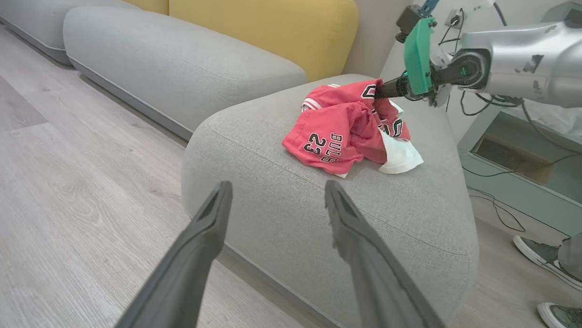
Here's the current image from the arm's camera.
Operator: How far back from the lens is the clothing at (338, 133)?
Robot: 0.360m
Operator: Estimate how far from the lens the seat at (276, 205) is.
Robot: 0.384m
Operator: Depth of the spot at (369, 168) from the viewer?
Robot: 0.401m
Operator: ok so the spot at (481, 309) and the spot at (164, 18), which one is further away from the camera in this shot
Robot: the spot at (164, 18)
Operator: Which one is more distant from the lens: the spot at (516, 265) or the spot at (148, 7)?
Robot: the spot at (148, 7)
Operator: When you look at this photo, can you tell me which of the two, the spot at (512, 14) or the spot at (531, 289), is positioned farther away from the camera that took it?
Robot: the spot at (512, 14)
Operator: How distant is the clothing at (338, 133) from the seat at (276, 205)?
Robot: 0.152m
